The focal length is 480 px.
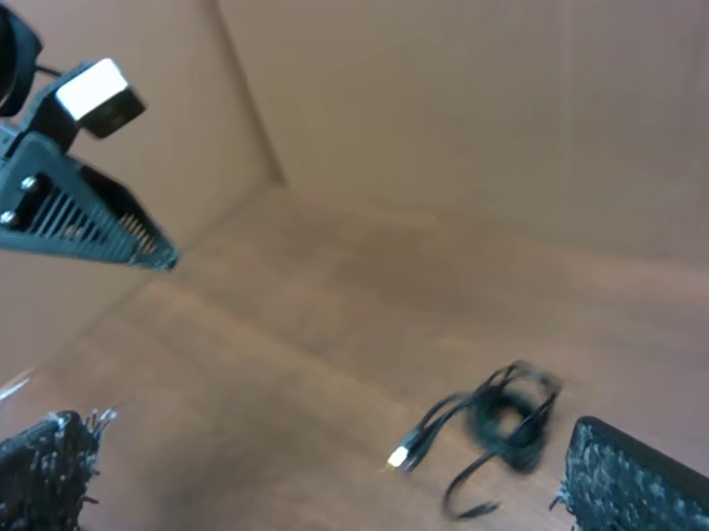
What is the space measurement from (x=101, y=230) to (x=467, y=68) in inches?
23.17

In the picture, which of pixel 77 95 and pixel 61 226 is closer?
pixel 61 226

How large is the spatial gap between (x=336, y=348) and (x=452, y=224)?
325mm

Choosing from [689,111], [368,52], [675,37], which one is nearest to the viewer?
[675,37]

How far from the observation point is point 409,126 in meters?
0.83

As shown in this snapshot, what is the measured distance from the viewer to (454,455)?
1.800 feet

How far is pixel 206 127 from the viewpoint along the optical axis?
103.4 cm

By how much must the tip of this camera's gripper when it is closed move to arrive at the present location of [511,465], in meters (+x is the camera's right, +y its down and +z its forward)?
(0.173, 0.181, 0.426)

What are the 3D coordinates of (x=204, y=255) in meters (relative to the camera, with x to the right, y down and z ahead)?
(-0.333, -0.022, 1.052)

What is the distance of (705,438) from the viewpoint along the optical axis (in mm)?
490

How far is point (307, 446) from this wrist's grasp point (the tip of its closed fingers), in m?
0.55

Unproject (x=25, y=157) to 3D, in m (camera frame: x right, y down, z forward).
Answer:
(-0.179, -0.059, 0.251)

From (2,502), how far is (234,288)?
0.88 metres

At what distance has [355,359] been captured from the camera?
70.0cm

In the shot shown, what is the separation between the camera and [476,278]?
0.76m

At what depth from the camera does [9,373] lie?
87.4cm

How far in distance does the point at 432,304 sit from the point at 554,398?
231mm

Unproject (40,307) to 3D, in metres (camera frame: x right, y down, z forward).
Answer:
(-0.599, 0.080, 0.887)

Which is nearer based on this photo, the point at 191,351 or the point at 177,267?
the point at 191,351

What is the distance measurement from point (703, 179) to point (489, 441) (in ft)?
1.34

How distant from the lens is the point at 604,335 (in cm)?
61.3

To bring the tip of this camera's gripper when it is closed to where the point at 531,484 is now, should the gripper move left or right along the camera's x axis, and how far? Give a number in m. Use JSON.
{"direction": "right", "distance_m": 0.186}

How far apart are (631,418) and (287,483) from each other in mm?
398

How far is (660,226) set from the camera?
661 mm

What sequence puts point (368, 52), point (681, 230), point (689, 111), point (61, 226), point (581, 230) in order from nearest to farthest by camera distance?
point (61, 226)
point (689, 111)
point (681, 230)
point (581, 230)
point (368, 52)

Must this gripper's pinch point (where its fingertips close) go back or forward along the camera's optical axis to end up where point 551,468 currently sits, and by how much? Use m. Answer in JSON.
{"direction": "forward", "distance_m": 0.414}

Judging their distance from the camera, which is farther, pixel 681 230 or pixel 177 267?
pixel 177 267
